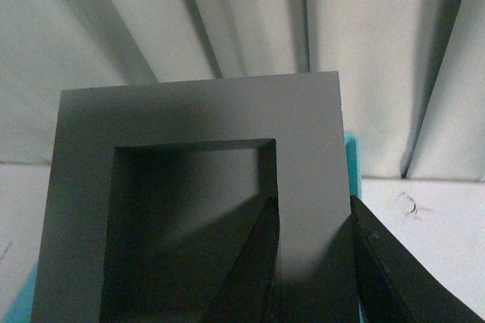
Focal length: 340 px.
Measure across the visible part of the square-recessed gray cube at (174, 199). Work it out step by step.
Physical size ~ 8.4 cm
Edges: (47, 200), (348, 199)
Size in pixels = sqrt((348 - 47)**2 + (200 - 199)**2) = 301 px
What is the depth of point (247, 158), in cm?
10.9
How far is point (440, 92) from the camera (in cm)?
29.7
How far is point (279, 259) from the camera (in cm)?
8.8
